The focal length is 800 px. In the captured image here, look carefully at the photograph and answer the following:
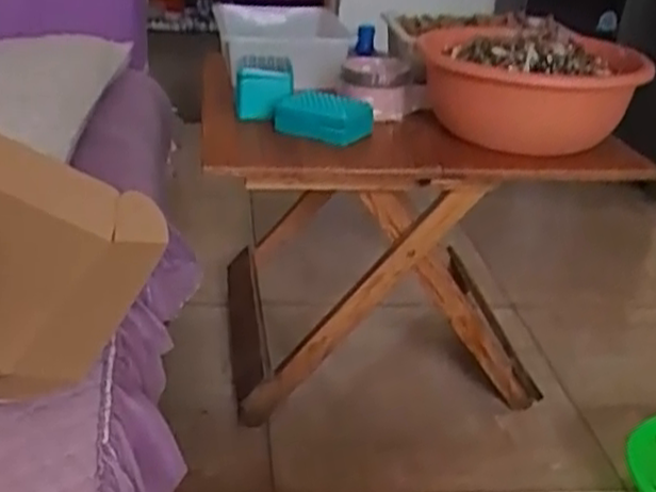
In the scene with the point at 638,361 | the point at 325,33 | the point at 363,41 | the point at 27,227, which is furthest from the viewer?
the point at 363,41

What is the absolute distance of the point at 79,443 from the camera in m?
0.726

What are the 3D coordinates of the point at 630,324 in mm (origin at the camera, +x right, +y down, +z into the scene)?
(651, 168, 1733)

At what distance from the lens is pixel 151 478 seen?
2.632 ft

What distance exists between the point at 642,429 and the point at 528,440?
7.42 inches

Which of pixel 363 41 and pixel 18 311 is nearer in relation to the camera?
pixel 18 311

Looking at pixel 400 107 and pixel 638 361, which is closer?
pixel 400 107

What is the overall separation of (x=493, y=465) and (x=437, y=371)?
22.1 centimetres

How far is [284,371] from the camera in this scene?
132.9cm

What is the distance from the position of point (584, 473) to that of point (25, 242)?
951 millimetres

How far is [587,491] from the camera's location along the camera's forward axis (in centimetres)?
129.3

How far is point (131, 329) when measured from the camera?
92.3 cm

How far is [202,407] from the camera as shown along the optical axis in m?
1.433

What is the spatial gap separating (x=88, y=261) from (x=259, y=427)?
1.676ft

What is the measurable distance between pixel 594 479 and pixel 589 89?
25.69 inches

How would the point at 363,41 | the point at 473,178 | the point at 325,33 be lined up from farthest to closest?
the point at 363,41 → the point at 325,33 → the point at 473,178

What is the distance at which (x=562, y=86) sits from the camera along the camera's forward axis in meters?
1.028

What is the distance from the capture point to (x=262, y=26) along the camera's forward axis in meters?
1.341

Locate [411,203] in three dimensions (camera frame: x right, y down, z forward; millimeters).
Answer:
(123, -62, 1181)

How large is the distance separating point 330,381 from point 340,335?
243 millimetres

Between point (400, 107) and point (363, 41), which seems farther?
point (363, 41)

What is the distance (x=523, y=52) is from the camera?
41.99 inches

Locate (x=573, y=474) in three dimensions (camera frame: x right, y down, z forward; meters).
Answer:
(0.404, 0.376, 1.327)
